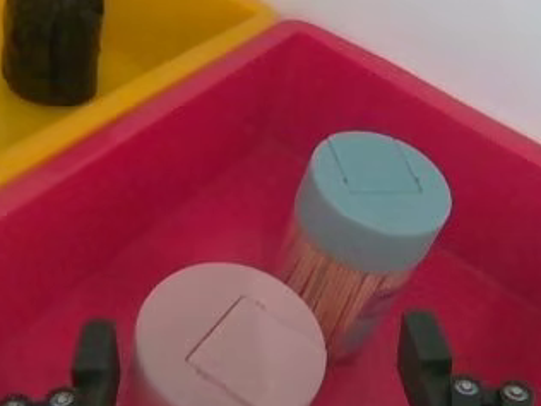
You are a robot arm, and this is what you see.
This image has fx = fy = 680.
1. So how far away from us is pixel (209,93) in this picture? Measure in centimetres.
25.7 centimetres
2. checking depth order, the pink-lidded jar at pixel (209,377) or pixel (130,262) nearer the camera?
The pink-lidded jar at pixel (209,377)
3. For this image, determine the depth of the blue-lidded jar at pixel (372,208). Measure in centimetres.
20.8 centimetres
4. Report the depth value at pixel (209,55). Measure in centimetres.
26.9 centimetres
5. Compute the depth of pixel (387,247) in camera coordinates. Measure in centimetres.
20.6 centimetres
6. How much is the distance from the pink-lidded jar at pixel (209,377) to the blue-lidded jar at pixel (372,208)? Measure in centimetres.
7.9 centimetres
